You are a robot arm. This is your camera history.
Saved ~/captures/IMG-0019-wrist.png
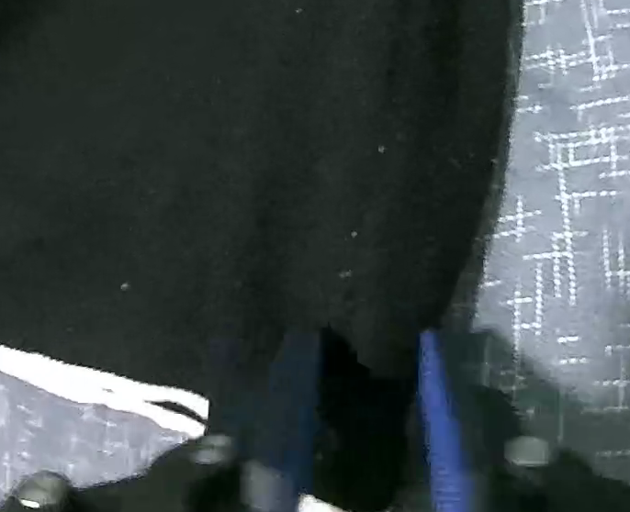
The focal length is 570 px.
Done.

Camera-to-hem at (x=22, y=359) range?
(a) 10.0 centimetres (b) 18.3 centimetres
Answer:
b
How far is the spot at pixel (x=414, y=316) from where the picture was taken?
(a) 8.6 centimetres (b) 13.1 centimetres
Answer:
b
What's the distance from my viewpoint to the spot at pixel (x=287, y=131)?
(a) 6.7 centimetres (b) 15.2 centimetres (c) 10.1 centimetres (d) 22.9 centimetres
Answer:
b
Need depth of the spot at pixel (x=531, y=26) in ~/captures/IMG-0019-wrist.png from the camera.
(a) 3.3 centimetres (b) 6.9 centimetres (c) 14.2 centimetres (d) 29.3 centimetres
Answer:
c
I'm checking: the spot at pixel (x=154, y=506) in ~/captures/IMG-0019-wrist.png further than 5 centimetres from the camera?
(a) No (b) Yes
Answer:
b
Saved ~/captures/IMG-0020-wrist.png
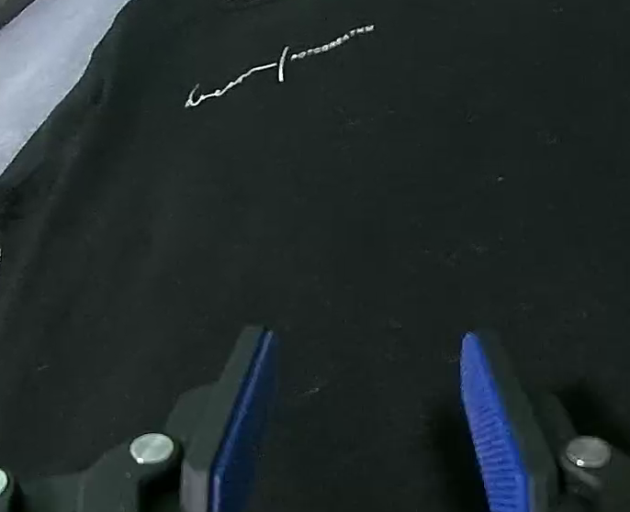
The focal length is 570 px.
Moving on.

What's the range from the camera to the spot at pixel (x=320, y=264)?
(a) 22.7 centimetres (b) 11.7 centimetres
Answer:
a
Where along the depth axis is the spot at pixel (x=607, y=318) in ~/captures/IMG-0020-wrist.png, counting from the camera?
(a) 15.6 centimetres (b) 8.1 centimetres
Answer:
a
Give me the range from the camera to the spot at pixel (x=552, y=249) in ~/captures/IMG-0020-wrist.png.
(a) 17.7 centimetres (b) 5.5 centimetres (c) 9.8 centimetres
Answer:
a
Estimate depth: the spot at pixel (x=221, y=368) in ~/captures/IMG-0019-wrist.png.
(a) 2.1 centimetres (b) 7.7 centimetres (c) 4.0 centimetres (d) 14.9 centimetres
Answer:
d
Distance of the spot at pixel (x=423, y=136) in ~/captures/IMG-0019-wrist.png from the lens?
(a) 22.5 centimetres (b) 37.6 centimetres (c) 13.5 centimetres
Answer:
c
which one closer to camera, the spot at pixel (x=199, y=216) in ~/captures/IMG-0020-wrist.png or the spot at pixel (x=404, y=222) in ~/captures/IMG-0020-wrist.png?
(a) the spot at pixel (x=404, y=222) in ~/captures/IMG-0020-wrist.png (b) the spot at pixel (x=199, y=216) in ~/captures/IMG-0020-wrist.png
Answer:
a
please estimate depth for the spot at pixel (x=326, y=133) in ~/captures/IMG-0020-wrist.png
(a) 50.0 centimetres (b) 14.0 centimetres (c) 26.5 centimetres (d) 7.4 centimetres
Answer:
c
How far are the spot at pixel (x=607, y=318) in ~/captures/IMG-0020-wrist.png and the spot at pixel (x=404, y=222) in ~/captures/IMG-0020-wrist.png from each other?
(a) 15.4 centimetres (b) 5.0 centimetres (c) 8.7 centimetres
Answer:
c
